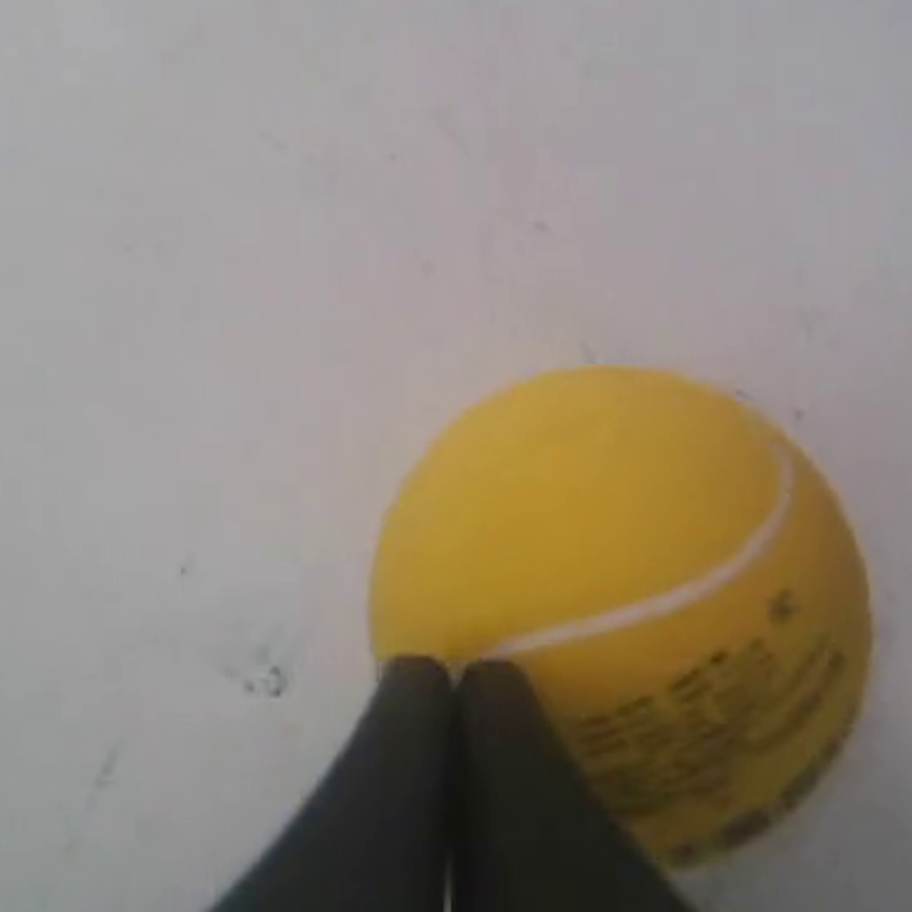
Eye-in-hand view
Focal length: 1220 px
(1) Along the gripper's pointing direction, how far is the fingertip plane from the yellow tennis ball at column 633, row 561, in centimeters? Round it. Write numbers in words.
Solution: Two centimetres.
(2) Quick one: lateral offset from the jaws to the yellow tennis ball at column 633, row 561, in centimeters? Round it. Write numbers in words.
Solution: Right two centimetres.
